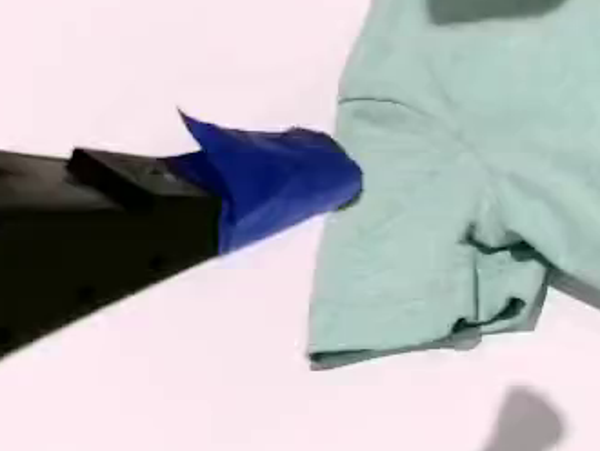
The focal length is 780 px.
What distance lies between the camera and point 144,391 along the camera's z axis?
0.23 metres

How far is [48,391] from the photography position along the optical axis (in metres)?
0.26

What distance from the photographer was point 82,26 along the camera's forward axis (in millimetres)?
365

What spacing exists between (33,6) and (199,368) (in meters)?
0.26

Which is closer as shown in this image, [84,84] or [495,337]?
[495,337]

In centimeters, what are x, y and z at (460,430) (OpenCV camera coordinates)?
(3.6, 5.0, 17.3)

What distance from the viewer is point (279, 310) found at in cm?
21.9

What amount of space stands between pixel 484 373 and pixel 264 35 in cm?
16.7

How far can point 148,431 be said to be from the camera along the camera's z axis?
0.23 m

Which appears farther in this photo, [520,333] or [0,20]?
[0,20]

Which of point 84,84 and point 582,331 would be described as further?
point 84,84

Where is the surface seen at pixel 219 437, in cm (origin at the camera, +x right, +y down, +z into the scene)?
(-2.0, 6.0, 21.2)

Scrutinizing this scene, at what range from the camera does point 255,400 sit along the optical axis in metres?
0.21

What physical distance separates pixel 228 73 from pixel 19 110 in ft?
0.39

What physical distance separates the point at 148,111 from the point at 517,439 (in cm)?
19.7

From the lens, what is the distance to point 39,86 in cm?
36.0

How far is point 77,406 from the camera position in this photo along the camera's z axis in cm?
24.8
